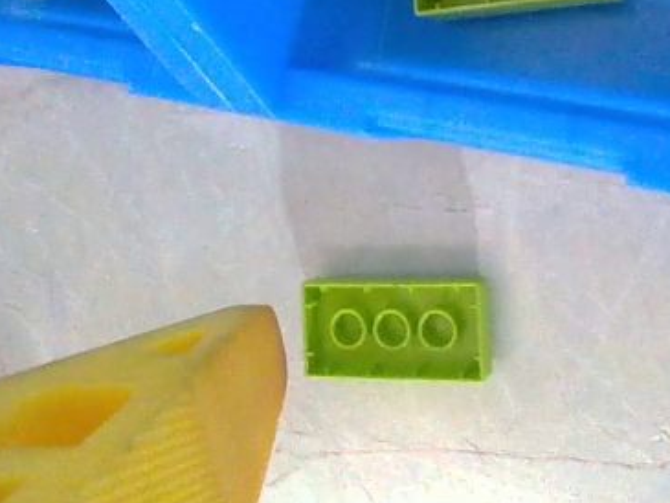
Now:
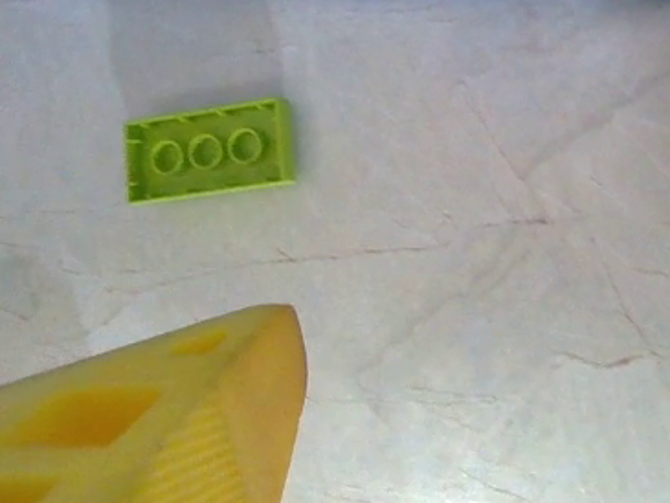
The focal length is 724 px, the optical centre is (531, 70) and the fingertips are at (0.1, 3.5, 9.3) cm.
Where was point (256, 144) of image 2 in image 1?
[450, 329]
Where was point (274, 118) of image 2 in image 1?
[474, 305]
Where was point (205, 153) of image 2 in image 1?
[391, 331]
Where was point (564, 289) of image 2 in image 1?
out of view
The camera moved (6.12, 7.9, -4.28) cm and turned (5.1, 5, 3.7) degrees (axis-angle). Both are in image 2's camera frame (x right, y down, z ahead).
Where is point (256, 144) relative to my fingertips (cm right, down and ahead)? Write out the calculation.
In image 1: (450, 329)
Lens distortion: small
Without the rotation = (450, 329) rotated by (-5.1, -5, -3.7) degrees = (401, 415)
Parallax in y = 415 - 144 = 271 px
Pixels from centre = 415 - 70 = 345 px
Depth = (focal length * move down - pixels from centre * move ahead) / parallax = (724 * 7.9 - 345 * (-4.28)) / 271 = (5719.6 - (-1476.6)) / 271 = 7196.2 / 271 = 26.6 cm
Right of the camera = (x - centre x) * depth / focal length = (256 - 531) * 26.6 / 724 = -10.1 cm
Down from the camera = (y - centre y) * depth / focal length = (144 - 70) * 26.6 / 724 = 2.7 cm
Offset = (right, down, depth) - fingertips = (-10.1, 2.7, 26.6) - (0.1, 3.5, 9.3) = (-10.2, -0.8, 17.3) cm
Between the fingers? no
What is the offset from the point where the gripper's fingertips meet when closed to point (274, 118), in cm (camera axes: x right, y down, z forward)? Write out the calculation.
In image 1: (474, 305)
Lens distortion: small
Without the rotation = (474, 305) rotated by (-5.1, -5, -3.7) degrees = (425, 387)
Parallax in y = 387 - 118 = 269 px
Pixels from centre = 387 - 70 = 317 px
Depth = (focal length * move down - pixels from centre * move ahead) / parallax = (724 * 7.9 - 317 * (-4.28)) / 269 = (5719.6 - (-1356.76)) / 269 = 7076.36 / 269 = 26.3 cm
Right of the camera = (x - centre x) * depth / focal length = (274 - 531) * 26.3 / 724 = -9.3 cm
Down from the camera = (y - centre y) * depth / focal length = (118 - 70) * 26.3 / 724 = 1.7 cm
Offset = (right, down, depth) - fingertips = (-9.3, 1.7, 26.3) - (0.1, 3.5, 9.3) = (-9.4, -1.8, 17.0) cm
Between the fingers? no
